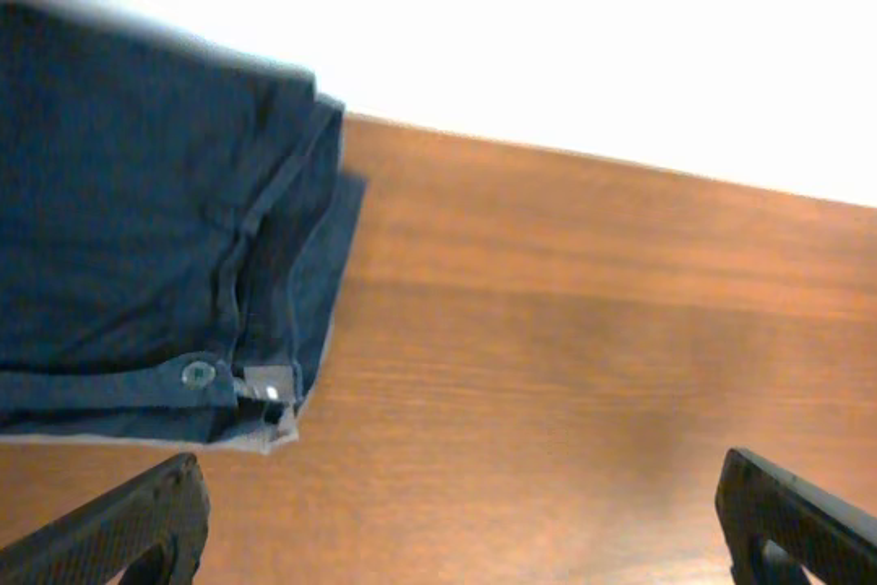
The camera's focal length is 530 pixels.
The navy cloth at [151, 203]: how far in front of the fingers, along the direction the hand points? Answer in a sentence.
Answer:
The axial distance from the jaws to the navy cloth is 25.5 cm.
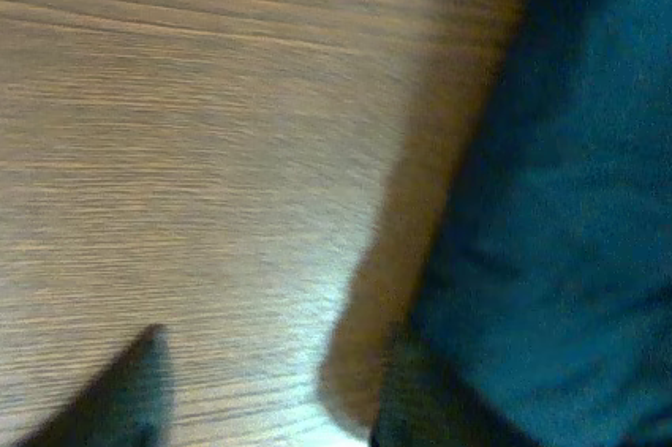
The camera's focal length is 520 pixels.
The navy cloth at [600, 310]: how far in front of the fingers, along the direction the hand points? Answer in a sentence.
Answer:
The axial distance from the jaws to the navy cloth at [600, 310] is 9.4 cm.
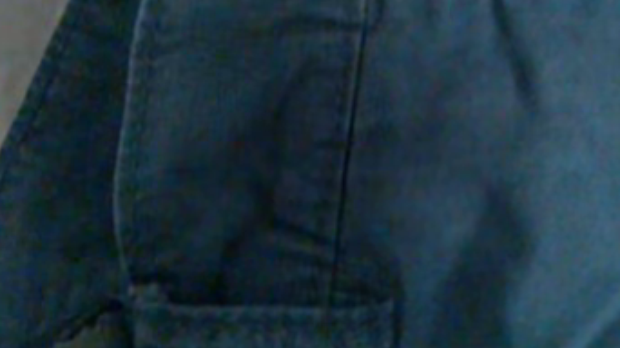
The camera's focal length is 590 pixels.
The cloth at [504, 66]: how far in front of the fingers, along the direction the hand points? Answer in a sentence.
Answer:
The axial distance from the jaws to the cloth at [504, 66] is 5.6 cm.
